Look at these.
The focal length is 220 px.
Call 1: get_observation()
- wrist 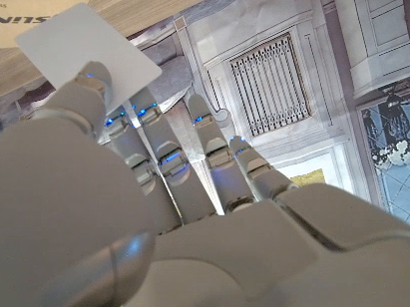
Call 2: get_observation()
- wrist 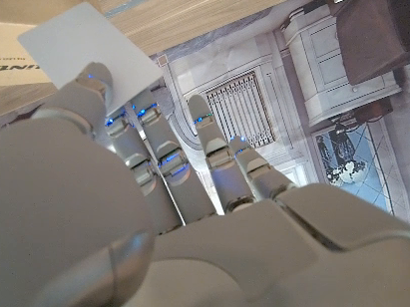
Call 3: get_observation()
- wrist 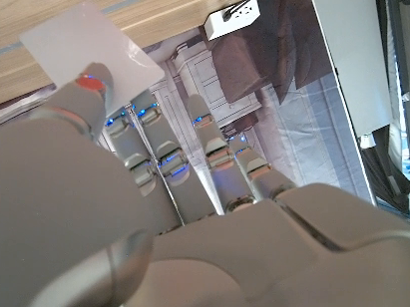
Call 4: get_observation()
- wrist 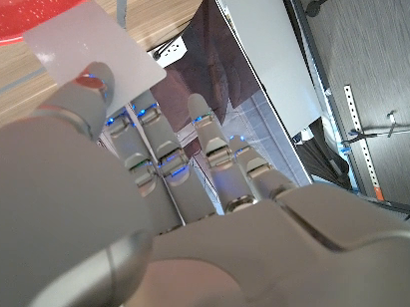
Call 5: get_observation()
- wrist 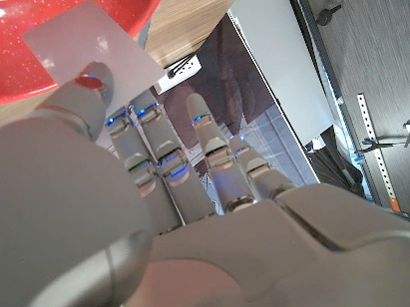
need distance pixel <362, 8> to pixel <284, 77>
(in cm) ~50.1 centimeters
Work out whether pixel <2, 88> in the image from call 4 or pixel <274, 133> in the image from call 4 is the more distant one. Pixel <274, 133> in the image from call 4
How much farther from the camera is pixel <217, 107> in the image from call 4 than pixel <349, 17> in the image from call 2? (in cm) 19.2 centimeters
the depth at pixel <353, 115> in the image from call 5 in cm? ~183.1 centimeters
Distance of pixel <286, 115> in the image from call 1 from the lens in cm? ~57.9 centimeters
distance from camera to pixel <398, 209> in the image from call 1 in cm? ~59.0 centimeters
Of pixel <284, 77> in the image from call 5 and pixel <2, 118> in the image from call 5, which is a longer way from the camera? Pixel <284, 77> in the image from call 5
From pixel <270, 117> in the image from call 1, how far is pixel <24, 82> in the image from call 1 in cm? ~73.7 centimeters
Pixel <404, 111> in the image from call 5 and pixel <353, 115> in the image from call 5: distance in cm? ~30.9 centimeters
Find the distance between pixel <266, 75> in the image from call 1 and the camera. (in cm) ~56.8 centimeters
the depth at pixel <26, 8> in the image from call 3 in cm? ~29.3 centimeters
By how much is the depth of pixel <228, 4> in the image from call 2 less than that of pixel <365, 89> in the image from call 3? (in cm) 119.4 centimeters
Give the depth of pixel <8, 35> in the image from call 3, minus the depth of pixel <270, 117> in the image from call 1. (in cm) -25.7 centimeters
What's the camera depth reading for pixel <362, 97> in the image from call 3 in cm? ~170.6 centimeters
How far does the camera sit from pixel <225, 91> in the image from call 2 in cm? ~64.6 centimeters
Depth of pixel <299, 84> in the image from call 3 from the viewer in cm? ~79.1 centimeters
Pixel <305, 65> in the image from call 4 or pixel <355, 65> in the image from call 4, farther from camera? Pixel <305, 65> in the image from call 4
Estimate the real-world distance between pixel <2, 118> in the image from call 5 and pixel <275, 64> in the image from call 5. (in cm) ~168.2 centimeters
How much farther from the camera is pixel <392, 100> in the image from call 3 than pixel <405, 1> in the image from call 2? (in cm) 116.2 centimeters
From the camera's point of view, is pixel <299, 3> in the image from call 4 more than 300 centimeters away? No
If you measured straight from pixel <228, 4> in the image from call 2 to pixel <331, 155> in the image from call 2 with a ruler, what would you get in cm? ~44.0 centimeters
